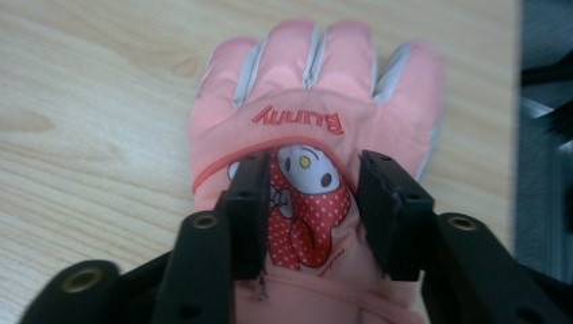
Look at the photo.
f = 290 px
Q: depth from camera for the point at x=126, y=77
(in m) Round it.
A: 0.15
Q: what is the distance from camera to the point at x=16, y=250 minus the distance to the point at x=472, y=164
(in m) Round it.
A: -0.04
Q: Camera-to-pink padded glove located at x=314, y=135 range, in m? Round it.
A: 0.09
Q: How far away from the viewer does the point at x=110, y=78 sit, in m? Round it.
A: 0.15
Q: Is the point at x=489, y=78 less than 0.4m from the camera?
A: Yes.
